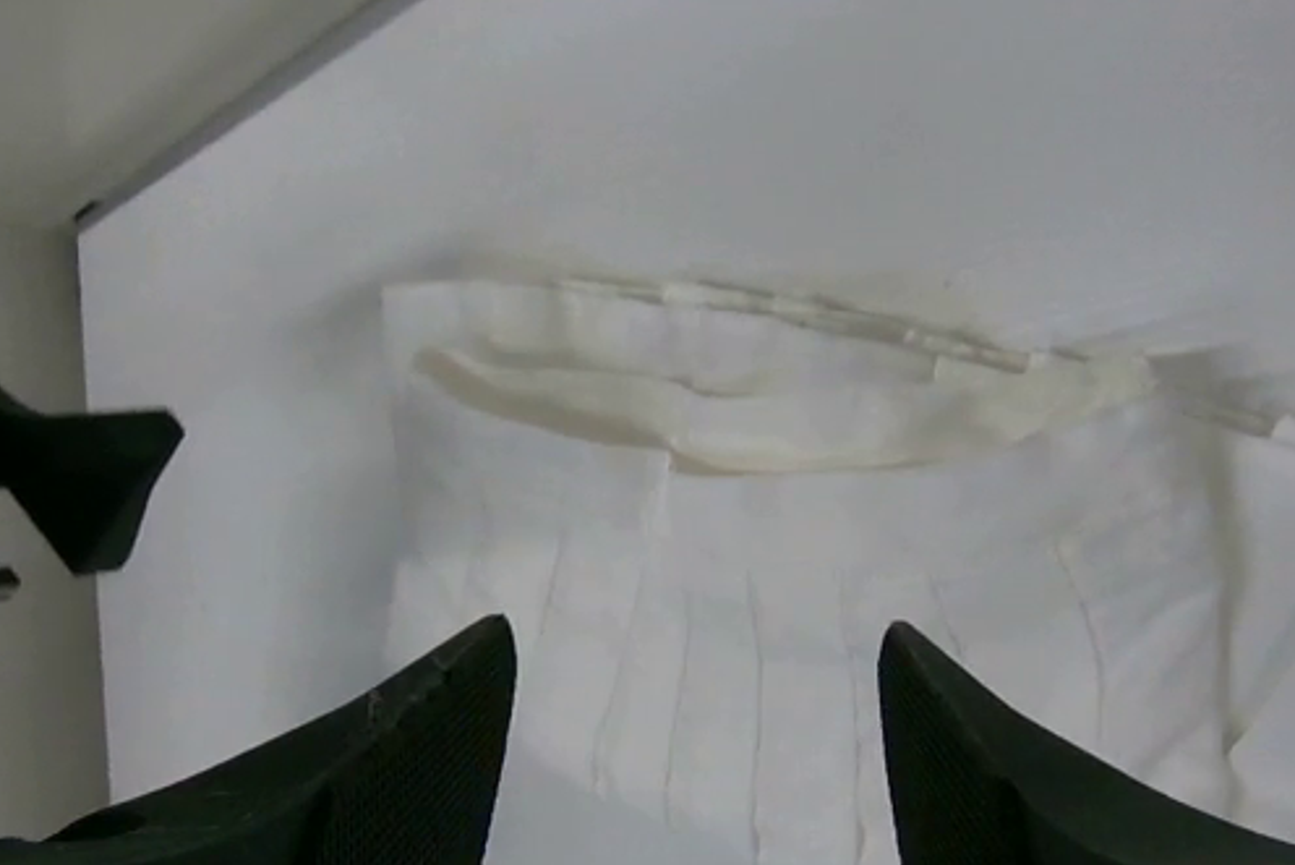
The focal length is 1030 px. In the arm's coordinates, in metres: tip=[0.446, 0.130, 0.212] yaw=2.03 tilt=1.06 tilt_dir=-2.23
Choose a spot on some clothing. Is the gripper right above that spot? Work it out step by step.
Clothing: pixel (868, 573)
Where the gripper would land: (1119, 594)
Gap right in the picture ≈ -0.083 m
Gap up in the picture ≈ 0.005 m
Picture right, in the arm's axes = (cos(yaw), sin(yaw)) = (cos(2.03), sin(2.03)) = (-0.443, 0.896)
Picture up, in the arm's axes = (-sin(yaw), cos(yaw)) = (-0.896, -0.443)
Move = gap right * picture right + gap up * picture up = -0.083 * (-0.443, 0.896) + 0.005 * (-0.896, -0.443) = (0.032, -0.077) m
Target = tip + move = (0.446, 0.130) + (0.032, -0.077) = (0.478, 0.053) m
Distance to move = sqrt(0.032^2 + (-0.077)^2) = 0.083 m
Lined up (within 0.02 m)? 0.083 >= 0.02, so no
